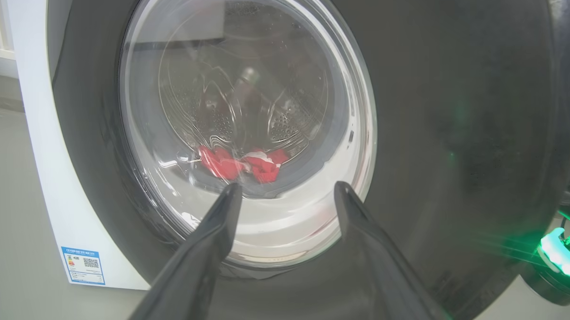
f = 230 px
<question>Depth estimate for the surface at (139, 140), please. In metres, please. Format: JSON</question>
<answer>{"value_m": 0.358}</answer>
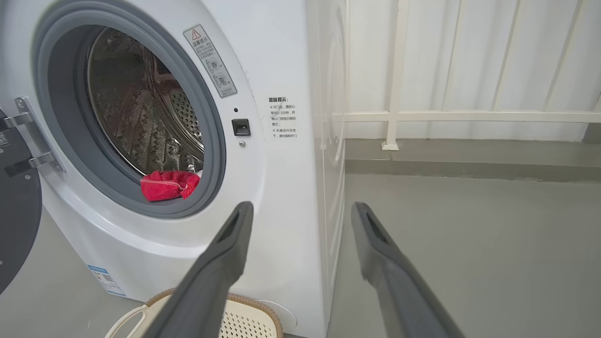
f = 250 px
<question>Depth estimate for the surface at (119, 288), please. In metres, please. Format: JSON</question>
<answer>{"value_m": 0.585}</answer>
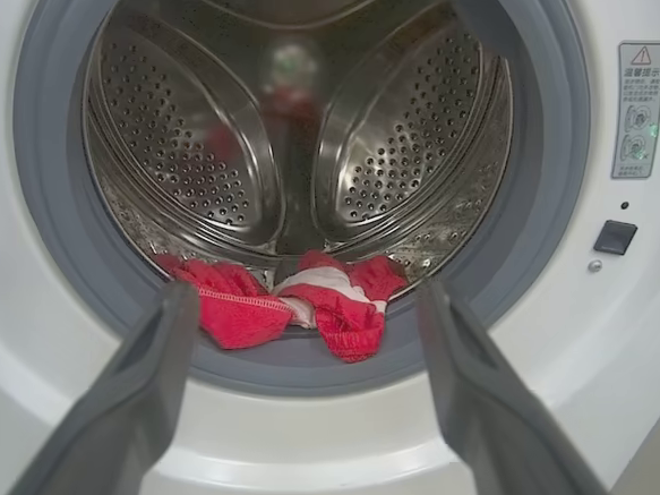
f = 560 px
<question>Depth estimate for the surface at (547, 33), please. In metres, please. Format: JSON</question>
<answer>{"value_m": 0.294}</answer>
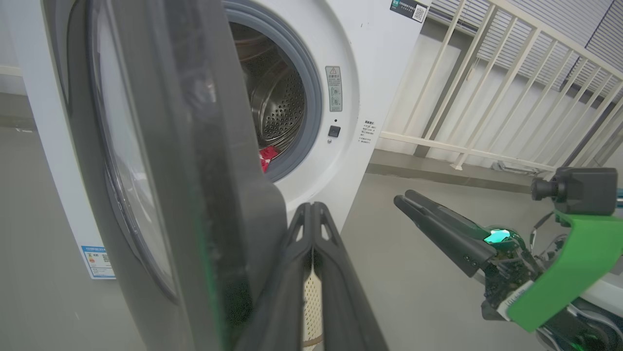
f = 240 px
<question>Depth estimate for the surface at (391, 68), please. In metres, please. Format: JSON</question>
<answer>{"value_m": 0.415}</answer>
